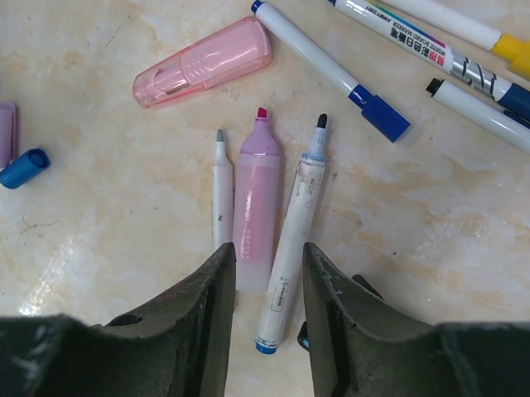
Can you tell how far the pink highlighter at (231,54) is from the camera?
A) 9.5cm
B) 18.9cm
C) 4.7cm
B

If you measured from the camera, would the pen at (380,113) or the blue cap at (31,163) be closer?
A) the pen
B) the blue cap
A

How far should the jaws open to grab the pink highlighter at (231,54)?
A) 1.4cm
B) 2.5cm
B

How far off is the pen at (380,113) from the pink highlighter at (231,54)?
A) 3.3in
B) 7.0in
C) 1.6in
A

